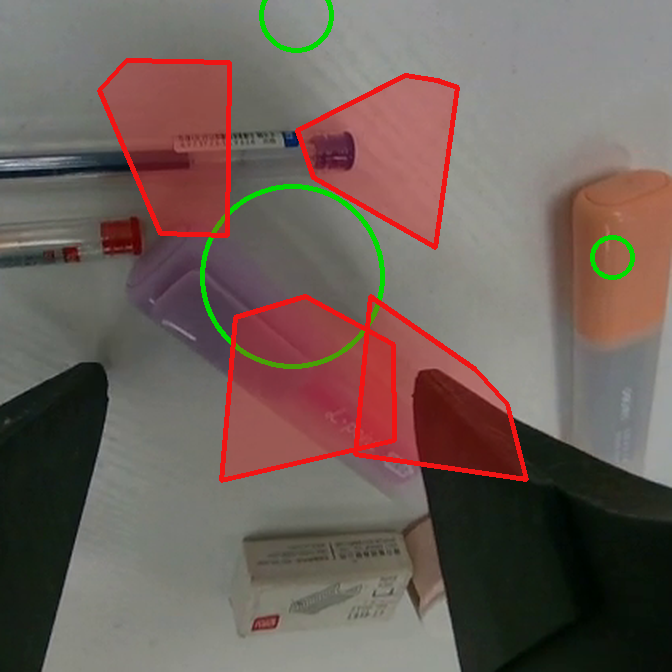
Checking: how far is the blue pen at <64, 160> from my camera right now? 119 millimetres
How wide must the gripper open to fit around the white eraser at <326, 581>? 32 millimetres
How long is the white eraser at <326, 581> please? 57 millimetres
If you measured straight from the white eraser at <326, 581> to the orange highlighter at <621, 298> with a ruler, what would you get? 118 millimetres
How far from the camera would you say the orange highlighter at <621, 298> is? 153 millimetres
